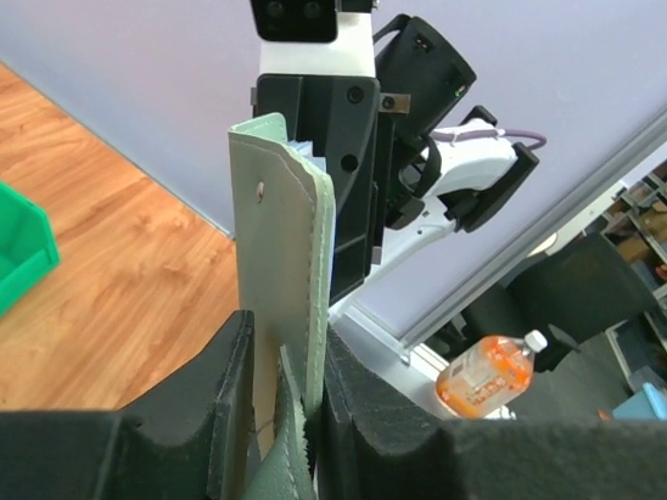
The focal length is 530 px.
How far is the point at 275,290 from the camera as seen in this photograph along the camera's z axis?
123 millimetres

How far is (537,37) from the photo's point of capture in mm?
750

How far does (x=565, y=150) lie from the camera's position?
815mm

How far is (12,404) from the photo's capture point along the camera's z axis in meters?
0.469

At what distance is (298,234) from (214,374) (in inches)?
1.29

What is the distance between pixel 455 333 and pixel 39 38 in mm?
2238

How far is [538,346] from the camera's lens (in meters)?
0.883

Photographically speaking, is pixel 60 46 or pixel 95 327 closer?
pixel 95 327

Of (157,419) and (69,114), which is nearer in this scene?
(157,419)

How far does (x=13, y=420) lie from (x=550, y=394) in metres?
3.858

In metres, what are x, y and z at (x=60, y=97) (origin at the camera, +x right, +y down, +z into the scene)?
(-0.493, -0.274, 0.906)

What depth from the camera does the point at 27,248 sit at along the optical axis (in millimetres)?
563

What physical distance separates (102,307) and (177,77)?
1.416ft

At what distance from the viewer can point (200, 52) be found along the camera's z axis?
0.831 meters

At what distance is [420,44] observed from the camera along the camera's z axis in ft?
1.031

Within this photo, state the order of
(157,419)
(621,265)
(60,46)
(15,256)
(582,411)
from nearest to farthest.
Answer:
(157,419) < (15,256) < (60,46) < (621,265) < (582,411)

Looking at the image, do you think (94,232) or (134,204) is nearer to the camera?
(94,232)

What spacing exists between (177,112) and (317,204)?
0.857 m

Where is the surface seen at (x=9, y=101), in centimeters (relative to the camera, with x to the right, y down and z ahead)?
(-49.4, -22.6, 75.6)

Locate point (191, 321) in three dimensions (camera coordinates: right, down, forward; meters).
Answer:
(-0.193, 0.097, 0.695)

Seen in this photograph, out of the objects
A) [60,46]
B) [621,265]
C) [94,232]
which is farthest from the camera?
[621,265]

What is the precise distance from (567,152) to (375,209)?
25.45 inches

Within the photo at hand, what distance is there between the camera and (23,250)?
1.851ft
